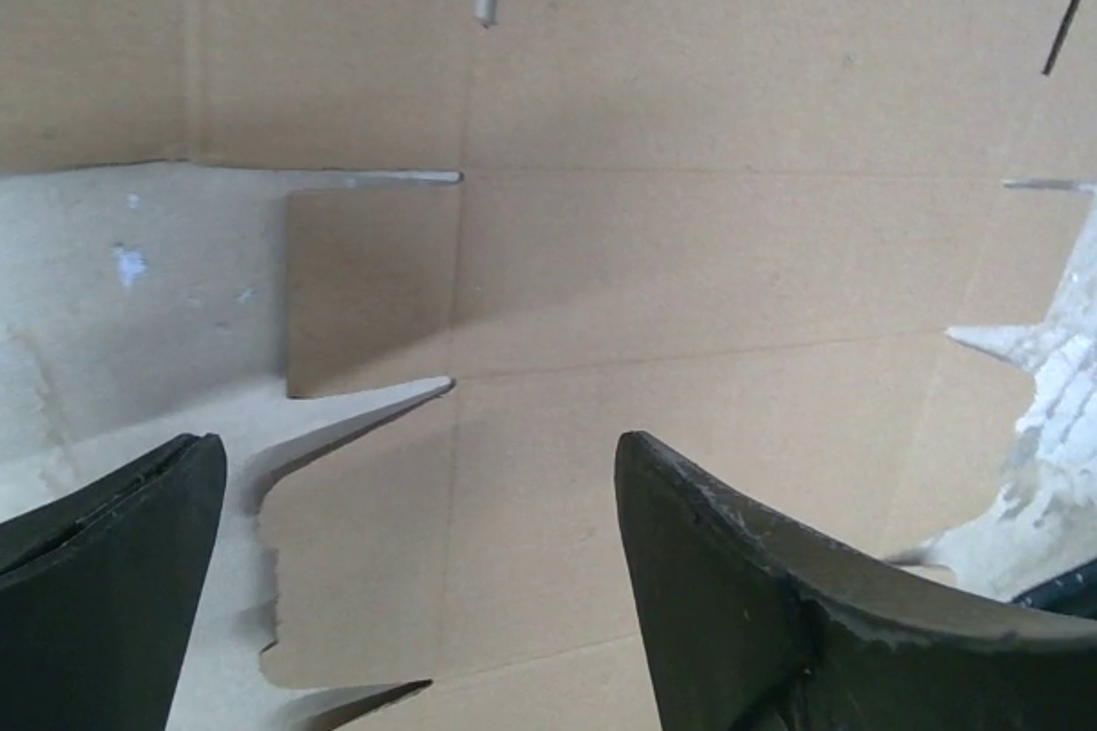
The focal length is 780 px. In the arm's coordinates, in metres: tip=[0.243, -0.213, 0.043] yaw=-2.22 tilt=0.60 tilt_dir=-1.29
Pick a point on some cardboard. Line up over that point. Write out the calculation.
Cardboard: pixel (746, 104)
Where the gripper would land: (368, 382)
Error right in the picture ≈ 0.095 m
Error up in the picture ≈ 0.058 m
Picture right, in the arm's axes = (cos(yaw), sin(yaw)) = (cos(-2.22), sin(-2.22)) = (-0.605, -0.797)
Picture up, in the arm's axes = (-sin(yaw), cos(yaw)) = (0.797, -0.605)
Move = error right * picture right + error up * picture up = 0.095 * (-0.605, -0.797) + 0.058 * (0.797, -0.605) = (-0.011, -0.111) m
Target = tip + move = (0.243, -0.213) + (-0.011, -0.111) = (0.232, -0.324) m
Distance to move = sqrt((-0.011)^2 + (-0.111)^2) = 0.112 m
Lined up already (within 0.02 m)? 0.112 >= 0.02, so no
